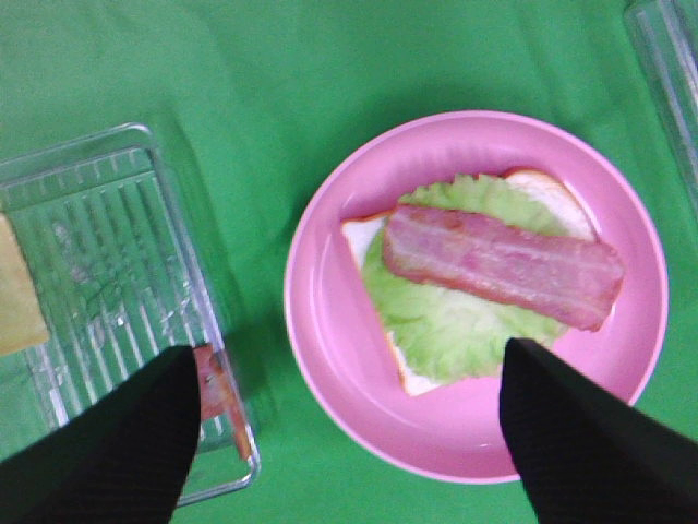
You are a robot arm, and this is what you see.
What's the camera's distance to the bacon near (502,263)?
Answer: 0.29 meters
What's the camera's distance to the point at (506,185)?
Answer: 0.30 meters
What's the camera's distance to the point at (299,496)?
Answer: 0.33 meters
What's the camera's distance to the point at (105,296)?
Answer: 0.32 meters
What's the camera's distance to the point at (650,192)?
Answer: 0.33 meters
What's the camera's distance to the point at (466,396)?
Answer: 0.32 meters
